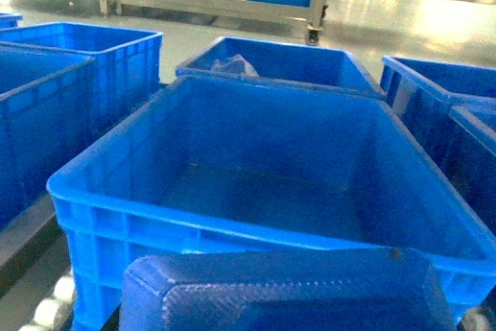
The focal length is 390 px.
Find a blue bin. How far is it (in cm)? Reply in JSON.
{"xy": [184, 163], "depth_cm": 67.5}
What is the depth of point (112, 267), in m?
0.301
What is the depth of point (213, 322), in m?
0.069
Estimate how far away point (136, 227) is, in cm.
27.4
